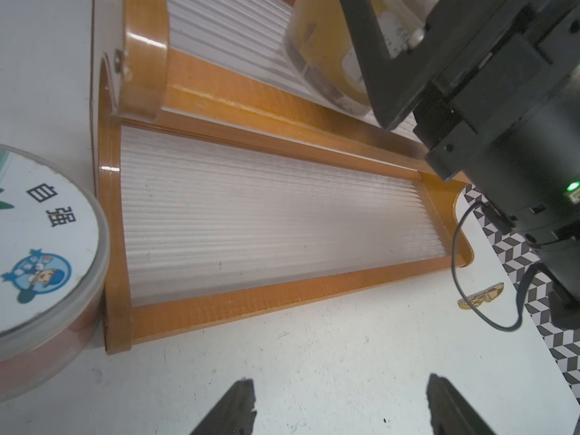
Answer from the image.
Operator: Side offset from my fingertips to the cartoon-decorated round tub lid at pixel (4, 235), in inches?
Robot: Left 4.8 inches
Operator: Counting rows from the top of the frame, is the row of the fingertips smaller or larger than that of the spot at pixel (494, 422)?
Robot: Smaller
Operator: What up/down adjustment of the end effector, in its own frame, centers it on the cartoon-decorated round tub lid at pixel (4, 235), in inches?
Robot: Up 1.5 inches
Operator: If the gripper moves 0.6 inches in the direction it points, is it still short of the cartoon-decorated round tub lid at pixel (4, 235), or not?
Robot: Yes
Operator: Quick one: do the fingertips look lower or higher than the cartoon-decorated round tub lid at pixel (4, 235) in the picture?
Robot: Lower
